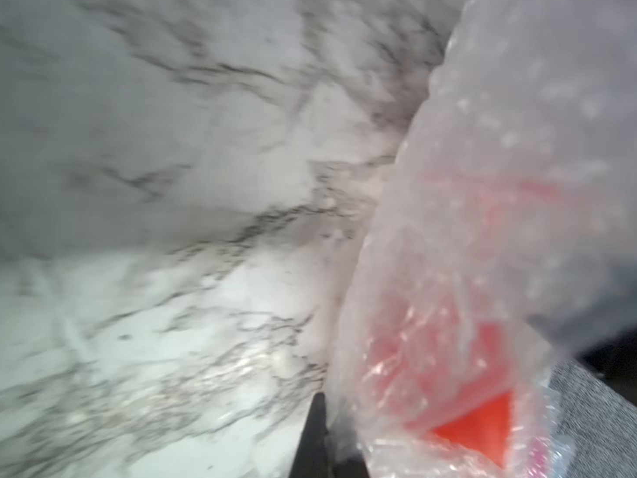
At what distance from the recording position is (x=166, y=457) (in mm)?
126

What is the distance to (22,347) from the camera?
0.291 feet

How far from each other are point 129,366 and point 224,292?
4.0 centimetres

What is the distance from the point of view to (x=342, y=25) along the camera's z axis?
0.407 ft

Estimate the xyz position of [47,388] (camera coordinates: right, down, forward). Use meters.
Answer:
(-0.087, 0.045, 0.095)

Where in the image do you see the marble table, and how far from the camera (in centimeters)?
(120, 291), 10.0 centimeters

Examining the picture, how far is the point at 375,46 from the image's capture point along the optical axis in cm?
13.6

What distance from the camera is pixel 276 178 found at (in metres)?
0.12

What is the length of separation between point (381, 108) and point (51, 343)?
158 mm

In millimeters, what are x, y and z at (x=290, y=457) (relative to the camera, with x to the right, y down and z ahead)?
(-16, 121, 173)

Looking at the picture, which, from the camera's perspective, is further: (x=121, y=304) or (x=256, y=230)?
(x=256, y=230)

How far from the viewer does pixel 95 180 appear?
89 mm

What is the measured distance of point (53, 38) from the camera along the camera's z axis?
3.03 inches

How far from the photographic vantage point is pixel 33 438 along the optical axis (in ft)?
0.32

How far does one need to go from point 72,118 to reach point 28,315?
0.06m

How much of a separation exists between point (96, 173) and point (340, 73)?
100 millimetres

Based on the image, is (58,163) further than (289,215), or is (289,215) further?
(289,215)

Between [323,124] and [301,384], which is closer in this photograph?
[323,124]

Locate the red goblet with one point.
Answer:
(478, 427)
